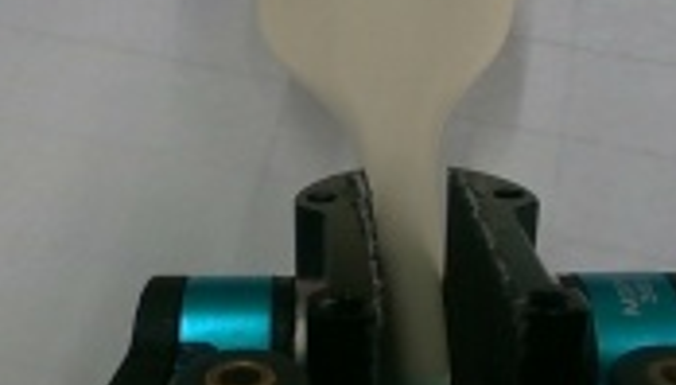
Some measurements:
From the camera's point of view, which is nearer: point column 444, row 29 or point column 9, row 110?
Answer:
point column 444, row 29
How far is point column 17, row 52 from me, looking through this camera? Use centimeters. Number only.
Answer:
15.1
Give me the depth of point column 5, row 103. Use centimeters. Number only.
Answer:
14.5
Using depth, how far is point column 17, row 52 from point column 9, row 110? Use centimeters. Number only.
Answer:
1.3
